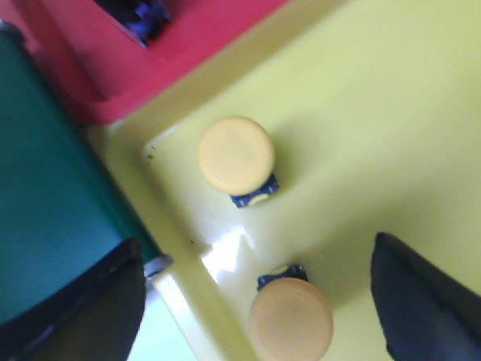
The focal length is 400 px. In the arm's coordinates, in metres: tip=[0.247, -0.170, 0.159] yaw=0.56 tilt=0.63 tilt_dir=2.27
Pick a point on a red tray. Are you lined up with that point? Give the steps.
Red tray: pixel (103, 75)
Where the gripper would land if it went straight down: (286, 265)
Offset right in the picture ≈ -0.125 m
Offset up in the picture ≈ 0.132 m
Picture right, in the arm's axes = (cos(yaw), sin(yaw)) = (cos(0.56), sin(0.56)) = (0.847, 0.531)
Picture up, in the arm's axes = (-sin(yaw), cos(yaw)) = (-0.531, 0.847)
Move = offset right · picture right + offset up · picture up = -0.125 · (0.847, 0.531) + 0.132 · (-0.531, 0.847) = (-0.176, 0.045) m
New position = tip + move = (0.247, -0.170) + (-0.176, 0.045) = (0.071, -0.125) m
Length of the move = √((-0.176)² + 0.045²) = 0.182 m
Lined up (within 0.02 m)? 0.182 ≥ 0.02, so no
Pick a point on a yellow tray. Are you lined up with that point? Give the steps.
Yellow tray: pixel (377, 81)
Where the gripper would land if it went straight down: (286, 265)
Offset right in the picture ≈ 0.066 m
Offset up in the picture ≈ 0.119 m
Picture right, in the arm's axes = (cos(yaw), sin(yaw)) = (cos(0.56), sin(0.56)) = (0.847, 0.531)
Picture up, in the arm's axes = (-sin(yaw), cos(yaw)) = (-0.531, 0.847)
Move = offset right · picture right + offset up · picture up = 0.066 · (0.847, 0.531) + 0.119 · (-0.531, 0.847) = (-0.007, 0.136) m
New position = tip + move = (0.247, -0.170) + (-0.007, 0.136) = (0.240, -0.034) m
Length of the move = √((-0.007)² + 0.136²) = 0.136 m
Lined up (within 0.02 m)? 0.136 ≥ 0.02, so no
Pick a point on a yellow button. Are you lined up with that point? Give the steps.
Yellow button: pixel (236, 152)
Where the gripper would land if it went straight down: (286, 265)
Offset right in the picture ≈ -0.020 m
Offset up in the picture ≈ 0.054 m
Picture right, in the arm's axes = (cos(yaw), sin(yaw)) = (cos(0.56), sin(0.56)) = (0.847, 0.531)
Picture up, in the arm's axes = (-sin(yaw), cos(yaw)) = (-0.531, 0.847)
Move = offset right · picture right + offset up · picture up = -0.020 · (0.847, 0.531) + 0.054 · (-0.531, 0.847) = (-0.046, 0.035) m
New position = tip + move = (0.247, -0.170) + (-0.046, 0.035) = (0.201, -0.135) m
Length of the move = √((-0.046)² + 0.035²) = 0.058 m
Lined up (within 0.02 m)? 0.058 ≥ 0.02, so no
